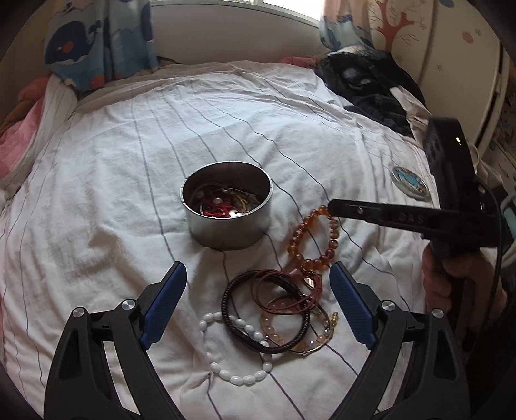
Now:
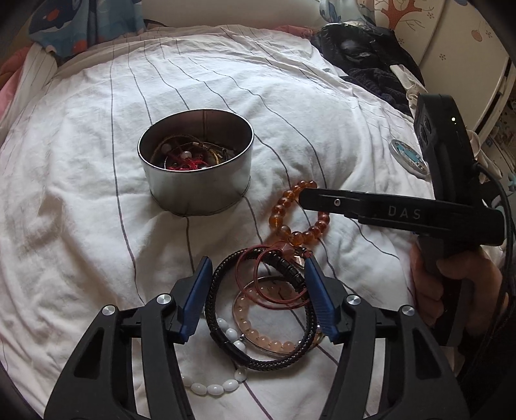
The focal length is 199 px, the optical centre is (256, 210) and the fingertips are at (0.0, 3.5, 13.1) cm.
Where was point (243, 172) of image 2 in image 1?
[265, 214]
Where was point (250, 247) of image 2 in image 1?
[263, 270]
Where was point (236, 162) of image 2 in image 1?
[261, 209]
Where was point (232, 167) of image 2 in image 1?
[257, 213]
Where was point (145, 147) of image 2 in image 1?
[185, 196]
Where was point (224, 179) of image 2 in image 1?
[251, 222]
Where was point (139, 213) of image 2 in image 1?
[185, 248]
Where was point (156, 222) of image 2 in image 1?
[201, 256]
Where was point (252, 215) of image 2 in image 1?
[273, 249]
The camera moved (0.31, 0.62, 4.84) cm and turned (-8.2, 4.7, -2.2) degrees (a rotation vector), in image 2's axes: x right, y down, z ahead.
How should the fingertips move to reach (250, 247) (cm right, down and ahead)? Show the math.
Match in image 1: (263, 270)
Lens distortion: small
Corrected for the turn = (263, 270) rotated by (8.2, -4.7, 2.2) degrees = (245, 240)
Shift in y = 240 − 247 = -7 px, too small to triangulate
Depth ≈ 13.5 cm
Right of the camera = (x − centre x) × depth / focal length = (250 − 256) × 13.5 / 199 = -0.4 cm
Down from the camera = (y − centre y) × depth / focal length = (247 − 210) × 13.5 / 199 = 2.5 cm
Offset = (right, down, depth) − fingertips = (-0.4, 2.5, 13.5) − (0.0, 3.5, 13.1) = (-0.4, -1.0, 0.4) cm
Between the fingers? maybe
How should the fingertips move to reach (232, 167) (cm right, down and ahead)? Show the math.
Match in image 1: (257, 213)
Lens distortion: small
Corrected for the turn = (257, 213) rotated by (8.2, -4.7, 2.2) degrees = (241, 184)
Shift in y = 184 − 167 = 17 px
Pixels from centre = 184 − 210 = -26 px
Depth = (focal length × move down − pixels from centre × move ahead) / shift = (199 × 0.62 − (-26) × 4.84) / 17 = (123.38 − (-125.84)) / 17 = 249.22 / 17 = 14.7 cm
Right of the camera = (x − centre x) × depth / focal length = (232 − 256) × 14.7 / 199 = -1.8 cm
Down from the camera = (y − centre y) × depth / focal length = (167 − 210) × 14.7 / 199 = -3.2 cm
Offset = (right, down, depth) − fingertips = (-1.8, -3.2, 14.7) − (0.0, 3.5, 13.1) = (-1.8, -6.7, 1.6) cm
Between the fingers? no
